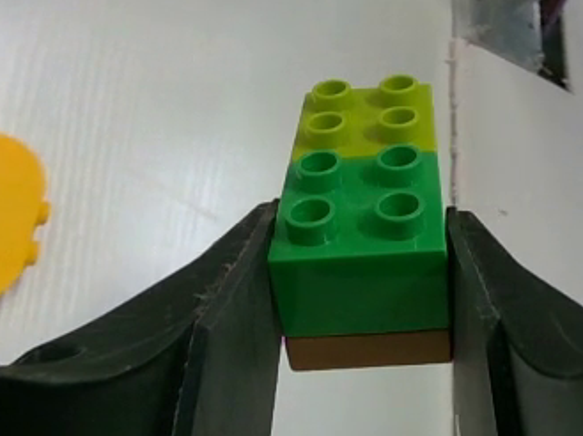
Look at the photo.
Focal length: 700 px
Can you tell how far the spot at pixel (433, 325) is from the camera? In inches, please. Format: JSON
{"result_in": 5}

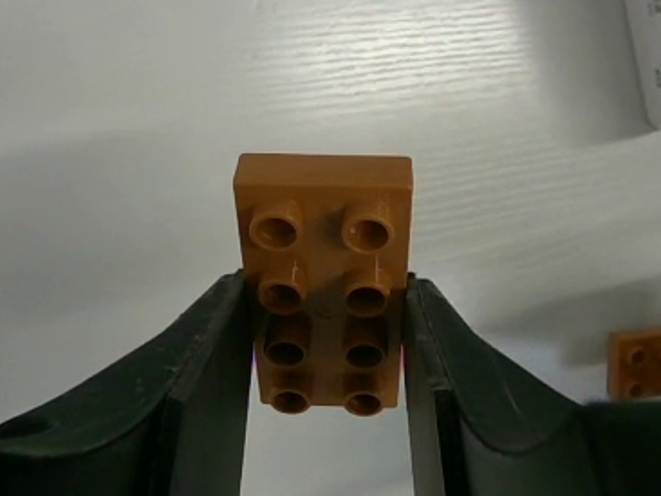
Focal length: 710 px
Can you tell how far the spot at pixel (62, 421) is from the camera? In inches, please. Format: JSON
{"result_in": 3}

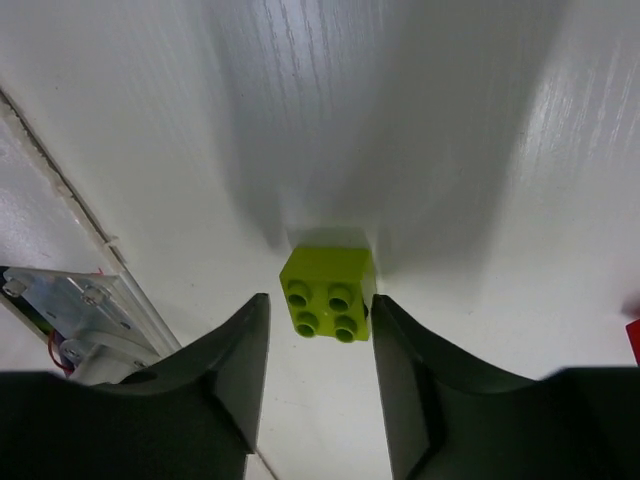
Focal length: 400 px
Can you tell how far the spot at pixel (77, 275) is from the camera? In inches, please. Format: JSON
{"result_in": 8}

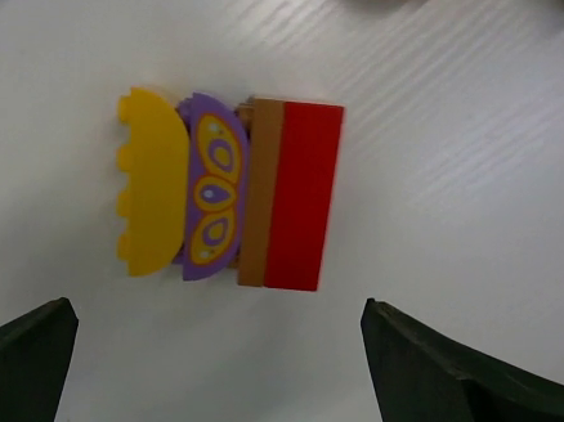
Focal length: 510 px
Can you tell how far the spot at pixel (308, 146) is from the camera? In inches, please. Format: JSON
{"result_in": 6}

